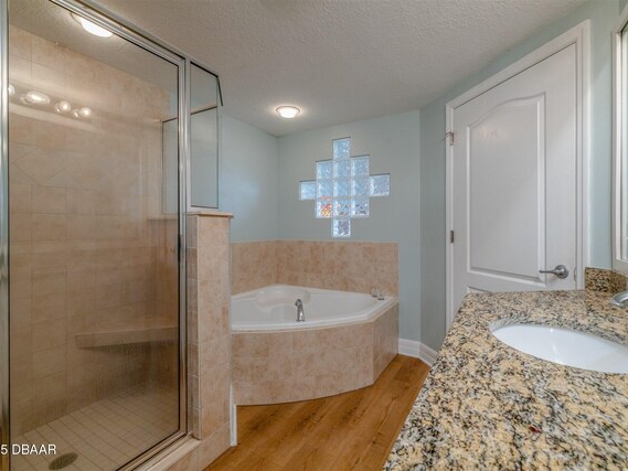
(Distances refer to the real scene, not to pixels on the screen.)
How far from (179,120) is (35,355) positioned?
4.12 feet

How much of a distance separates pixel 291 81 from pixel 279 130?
3.65 ft

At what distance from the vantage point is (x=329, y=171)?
3030mm

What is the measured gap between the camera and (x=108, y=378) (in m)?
1.36

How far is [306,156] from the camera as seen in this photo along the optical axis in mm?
3159

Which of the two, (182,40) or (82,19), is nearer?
(82,19)

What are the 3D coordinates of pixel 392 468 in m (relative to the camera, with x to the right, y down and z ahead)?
(0.09, 0.26, 0.30)

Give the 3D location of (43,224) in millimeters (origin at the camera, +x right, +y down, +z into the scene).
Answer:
(-1138, -47, 1182)

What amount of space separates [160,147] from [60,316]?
94 centimetres

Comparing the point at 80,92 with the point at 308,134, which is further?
the point at 308,134

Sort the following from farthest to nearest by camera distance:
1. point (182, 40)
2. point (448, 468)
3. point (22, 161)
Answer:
point (182, 40)
point (22, 161)
point (448, 468)

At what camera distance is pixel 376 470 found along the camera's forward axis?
4.42 feet

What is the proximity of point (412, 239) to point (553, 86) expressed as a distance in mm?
1471

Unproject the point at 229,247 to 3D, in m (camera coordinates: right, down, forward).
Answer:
(-0.48, 0.07, 1.56)

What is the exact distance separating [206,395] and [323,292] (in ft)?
5.42

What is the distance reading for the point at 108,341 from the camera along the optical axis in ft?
4.52

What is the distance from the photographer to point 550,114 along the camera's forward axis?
1.43 meters

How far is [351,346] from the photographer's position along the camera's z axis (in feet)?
6.70

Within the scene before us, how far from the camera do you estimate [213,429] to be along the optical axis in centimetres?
145

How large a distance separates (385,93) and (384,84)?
14 cm

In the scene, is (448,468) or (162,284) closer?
(448,468)

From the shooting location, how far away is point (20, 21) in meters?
1.05

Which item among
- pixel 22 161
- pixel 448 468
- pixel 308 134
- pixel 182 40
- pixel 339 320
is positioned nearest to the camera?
pixel 448 468
